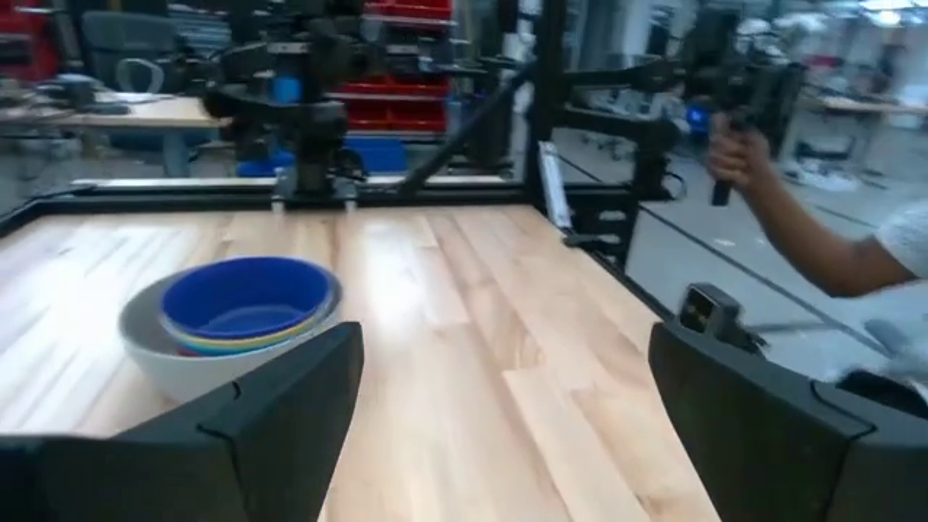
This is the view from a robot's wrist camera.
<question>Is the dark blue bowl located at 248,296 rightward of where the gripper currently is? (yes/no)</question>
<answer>No.</answer>
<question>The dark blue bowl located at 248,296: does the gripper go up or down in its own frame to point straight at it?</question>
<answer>Down.</answer>
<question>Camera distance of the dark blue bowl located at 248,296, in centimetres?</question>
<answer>41.3 cm.</answer>
